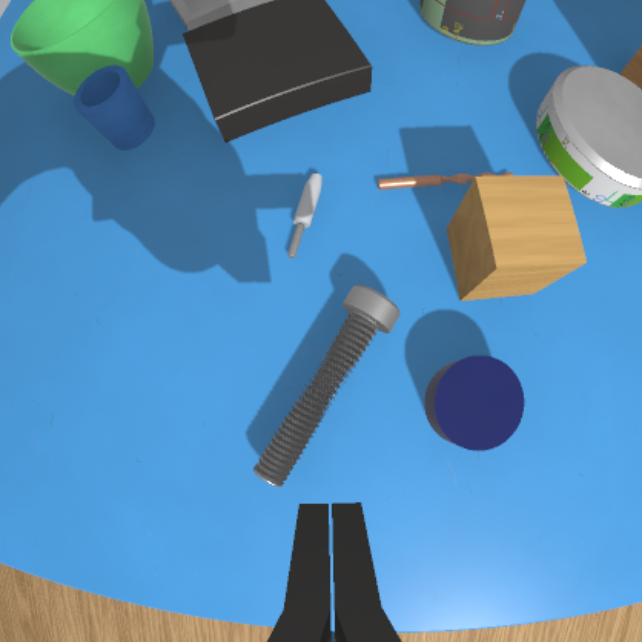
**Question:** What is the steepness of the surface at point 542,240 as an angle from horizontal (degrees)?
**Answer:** 0

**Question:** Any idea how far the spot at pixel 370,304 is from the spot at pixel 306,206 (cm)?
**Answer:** 6.3

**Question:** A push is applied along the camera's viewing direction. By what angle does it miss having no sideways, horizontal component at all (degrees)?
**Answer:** 11

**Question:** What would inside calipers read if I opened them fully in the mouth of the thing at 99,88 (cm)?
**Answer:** 2.5

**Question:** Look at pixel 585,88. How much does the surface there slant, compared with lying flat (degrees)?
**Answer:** 0

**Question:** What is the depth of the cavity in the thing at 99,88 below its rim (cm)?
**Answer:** 3.9

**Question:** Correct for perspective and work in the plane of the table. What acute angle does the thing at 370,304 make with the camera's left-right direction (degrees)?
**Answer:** 58

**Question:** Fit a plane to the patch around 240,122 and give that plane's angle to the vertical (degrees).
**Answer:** 0

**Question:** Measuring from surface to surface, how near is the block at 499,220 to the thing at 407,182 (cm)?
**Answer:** 2.4

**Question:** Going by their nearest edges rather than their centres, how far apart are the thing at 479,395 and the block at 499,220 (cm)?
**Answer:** 2.9

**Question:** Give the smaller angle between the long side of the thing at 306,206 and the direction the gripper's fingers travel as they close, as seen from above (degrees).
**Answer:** 73

